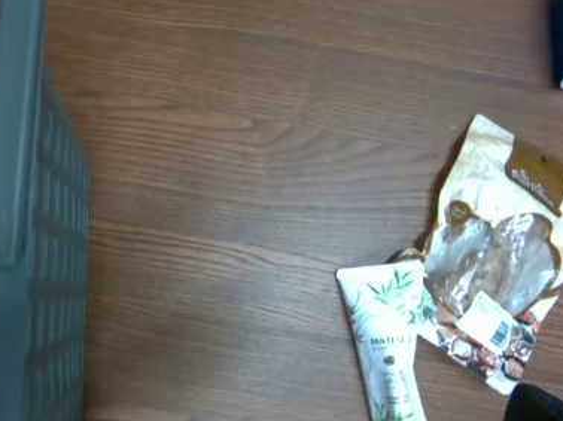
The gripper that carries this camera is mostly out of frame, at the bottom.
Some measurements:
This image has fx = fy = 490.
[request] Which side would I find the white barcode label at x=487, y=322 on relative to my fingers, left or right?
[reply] In the photo, the white barcode label at x=487, y=322 is found to the right of the gripper.
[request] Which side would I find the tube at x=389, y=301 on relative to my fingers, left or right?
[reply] In the photo, the tube at x=389, y=301 is found to the right of the gripper.
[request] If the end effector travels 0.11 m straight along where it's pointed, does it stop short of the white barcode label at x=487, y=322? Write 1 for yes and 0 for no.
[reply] 1
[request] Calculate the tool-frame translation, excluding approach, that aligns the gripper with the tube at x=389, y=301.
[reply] The sideways and vertical offset from the gripper's axis to the tube at x=389, y=301 is 13.3 cm right and 16.6 cm down.
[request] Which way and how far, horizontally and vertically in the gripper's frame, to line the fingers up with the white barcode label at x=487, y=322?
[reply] The alignment correction needed for the white barcode label at x=487, y=322 in the gripper's frame is 22.3 cm right and 18.5 cm down.
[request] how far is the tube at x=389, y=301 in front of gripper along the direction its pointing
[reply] The approach depth from the fingertips to the tube at x=389, y=301 is about 29.2 cm.
